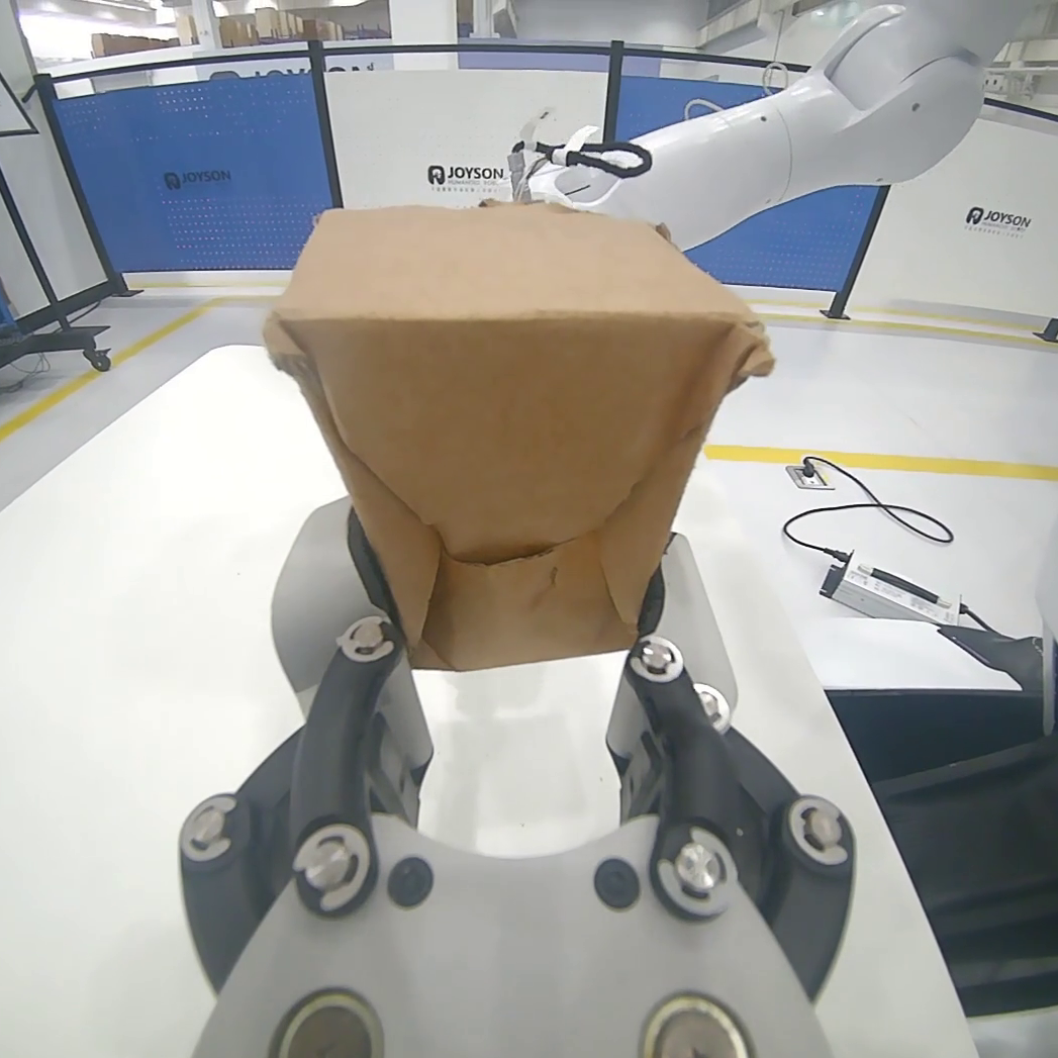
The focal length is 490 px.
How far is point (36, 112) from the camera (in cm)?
213.9
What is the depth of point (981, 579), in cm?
121.4
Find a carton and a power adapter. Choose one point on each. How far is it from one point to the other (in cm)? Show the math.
Carton: pixel (510, 386), depth ≈ 7.3 cm
Power adapter: pixel (886, 592), depth ≈ 107.4 cm
Gap in the image plane ≈ 85.0 cm
Depth gap = 107.4 − 7.3 = 100.1 cm
Straight-line distance = √(gap in the image plane² + depth gap²) = √(85.0² + 100.1²) = 131.3 cm
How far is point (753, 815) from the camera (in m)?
0.075
